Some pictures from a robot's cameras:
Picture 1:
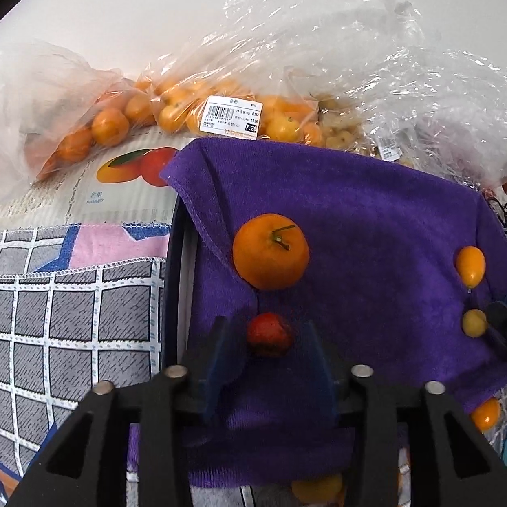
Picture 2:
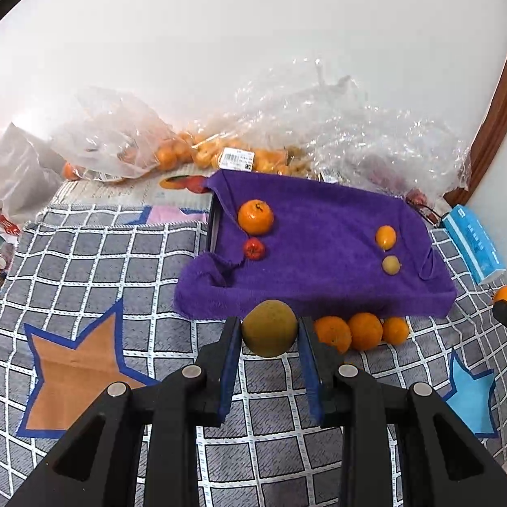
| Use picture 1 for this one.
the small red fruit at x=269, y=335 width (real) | 22 millimeters. |
